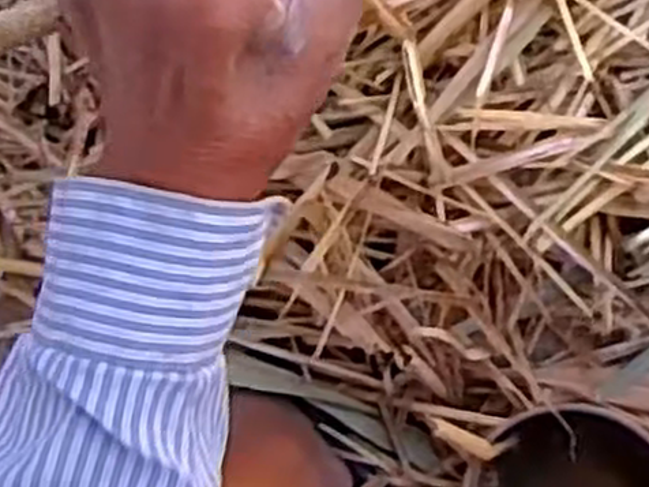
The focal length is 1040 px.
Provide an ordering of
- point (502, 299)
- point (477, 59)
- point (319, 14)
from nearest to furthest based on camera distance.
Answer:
point (319, 14), point (477, 59), point (502, 299)

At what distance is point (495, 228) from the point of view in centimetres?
74.0

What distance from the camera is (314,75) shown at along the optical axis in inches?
12.91

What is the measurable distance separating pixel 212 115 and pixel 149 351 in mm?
79

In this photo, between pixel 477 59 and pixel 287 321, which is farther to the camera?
pixel 287 321

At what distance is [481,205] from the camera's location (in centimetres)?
73.8

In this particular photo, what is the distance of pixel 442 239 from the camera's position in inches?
28.59

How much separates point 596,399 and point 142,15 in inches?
22.78

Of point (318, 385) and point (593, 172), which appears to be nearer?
point (593, 172)

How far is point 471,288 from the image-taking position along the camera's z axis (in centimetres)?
75.6

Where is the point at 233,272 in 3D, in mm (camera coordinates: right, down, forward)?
(-30, 9, 346)

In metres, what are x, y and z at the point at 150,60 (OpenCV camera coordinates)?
(-0.050, -0.053, 0.306)

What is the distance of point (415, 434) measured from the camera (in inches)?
31.90

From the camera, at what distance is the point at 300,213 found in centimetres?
73.2

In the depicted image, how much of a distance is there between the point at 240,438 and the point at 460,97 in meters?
0.311

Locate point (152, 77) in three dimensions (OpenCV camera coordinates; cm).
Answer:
(-5.1, -4.9, 31.0)

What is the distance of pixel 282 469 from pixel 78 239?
48.2cm

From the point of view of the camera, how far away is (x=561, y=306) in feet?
2.575

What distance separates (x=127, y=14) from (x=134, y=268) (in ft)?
0.264

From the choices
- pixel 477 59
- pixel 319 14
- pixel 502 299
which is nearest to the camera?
pixel 319 14

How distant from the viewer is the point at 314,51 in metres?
0.324

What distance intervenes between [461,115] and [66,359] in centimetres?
42.1

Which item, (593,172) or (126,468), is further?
(593,172)
